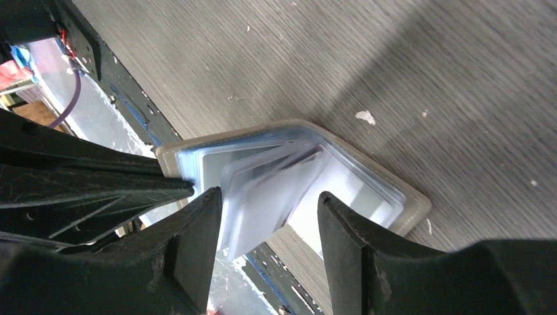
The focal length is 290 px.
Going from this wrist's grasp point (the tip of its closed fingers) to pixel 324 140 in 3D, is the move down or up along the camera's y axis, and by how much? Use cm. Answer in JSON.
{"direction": "up", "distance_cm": 2.9}

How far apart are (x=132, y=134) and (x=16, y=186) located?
0.314 metres

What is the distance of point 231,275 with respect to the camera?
428 millimetres

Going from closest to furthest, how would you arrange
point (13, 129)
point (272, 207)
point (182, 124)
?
point (13, 129), point (272, 207), point (182, 124)

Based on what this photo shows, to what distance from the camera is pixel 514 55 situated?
8.8 centimetres

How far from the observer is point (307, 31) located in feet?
0.440

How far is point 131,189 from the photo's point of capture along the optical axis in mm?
149

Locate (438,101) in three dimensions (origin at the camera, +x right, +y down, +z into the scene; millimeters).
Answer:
(64, -23, 110)

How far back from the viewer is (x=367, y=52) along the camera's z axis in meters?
0.120

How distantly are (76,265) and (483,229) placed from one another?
0.147 m

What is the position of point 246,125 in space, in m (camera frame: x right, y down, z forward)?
(-0.021, -0.026, 0.209)

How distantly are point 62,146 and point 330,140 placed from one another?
135 millimetres

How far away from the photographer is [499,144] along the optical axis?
0.339 feet

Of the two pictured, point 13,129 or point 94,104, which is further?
point 94,104

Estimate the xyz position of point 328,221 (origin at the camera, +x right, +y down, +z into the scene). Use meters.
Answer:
(0.022, 0.025, 0.118)

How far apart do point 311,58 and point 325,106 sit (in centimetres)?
2.5

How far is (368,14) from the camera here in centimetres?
11.2

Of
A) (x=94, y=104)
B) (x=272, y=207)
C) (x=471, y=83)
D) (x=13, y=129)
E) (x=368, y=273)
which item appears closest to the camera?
(x=368, y=273)

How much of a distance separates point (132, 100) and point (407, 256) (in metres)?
0.368

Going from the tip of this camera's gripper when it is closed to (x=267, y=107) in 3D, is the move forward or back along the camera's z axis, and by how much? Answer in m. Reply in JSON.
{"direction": "forward", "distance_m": 0.033}

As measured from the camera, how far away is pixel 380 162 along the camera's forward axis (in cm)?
14.3

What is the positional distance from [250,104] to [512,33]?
5.49 inches

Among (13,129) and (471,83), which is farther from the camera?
(13,129)

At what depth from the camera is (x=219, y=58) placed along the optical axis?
19.1 centimetres

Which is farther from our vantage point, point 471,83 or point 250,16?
point 250,16

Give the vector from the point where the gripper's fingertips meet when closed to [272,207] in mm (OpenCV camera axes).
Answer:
(2, 10, 25)

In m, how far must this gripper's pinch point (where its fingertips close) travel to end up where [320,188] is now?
0.043
